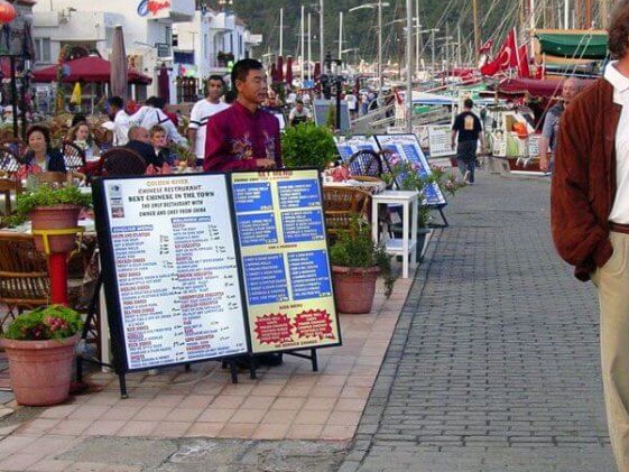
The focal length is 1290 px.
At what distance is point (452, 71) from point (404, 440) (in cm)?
7131

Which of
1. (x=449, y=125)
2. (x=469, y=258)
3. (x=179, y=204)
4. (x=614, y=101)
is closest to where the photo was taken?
(x=614, y=101)

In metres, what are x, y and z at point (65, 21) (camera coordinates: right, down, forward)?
(-12.28, -10.56, 63.76)

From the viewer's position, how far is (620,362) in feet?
16.3

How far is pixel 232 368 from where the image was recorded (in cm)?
780

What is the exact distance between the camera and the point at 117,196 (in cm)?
727

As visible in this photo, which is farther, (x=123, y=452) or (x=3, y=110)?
(x=3, y=110)

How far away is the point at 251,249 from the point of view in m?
7.87

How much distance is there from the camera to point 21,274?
7.80 meters

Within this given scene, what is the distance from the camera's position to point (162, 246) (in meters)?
7.44

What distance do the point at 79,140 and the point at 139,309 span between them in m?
13.2

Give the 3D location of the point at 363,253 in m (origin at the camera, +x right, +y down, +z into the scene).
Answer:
(0.39, 0.14, 10.08)

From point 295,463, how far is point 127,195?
6.62ft

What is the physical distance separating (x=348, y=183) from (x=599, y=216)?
6854mm

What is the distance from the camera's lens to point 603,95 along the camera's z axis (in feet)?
16.2

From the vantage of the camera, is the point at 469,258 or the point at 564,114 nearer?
the point at 564,114

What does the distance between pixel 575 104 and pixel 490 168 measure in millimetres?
30313

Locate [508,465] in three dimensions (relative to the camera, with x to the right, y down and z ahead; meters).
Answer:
(0.90, 1.06, 5.97)

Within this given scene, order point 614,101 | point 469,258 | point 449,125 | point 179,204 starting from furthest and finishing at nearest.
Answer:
point 449,125 → point 469,258 → point 179,204 → point 614,101

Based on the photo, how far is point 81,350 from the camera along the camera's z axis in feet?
28.6

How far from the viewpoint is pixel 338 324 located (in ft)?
26.6

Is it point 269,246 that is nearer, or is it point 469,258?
point 269,246

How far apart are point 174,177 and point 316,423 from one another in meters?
1.70
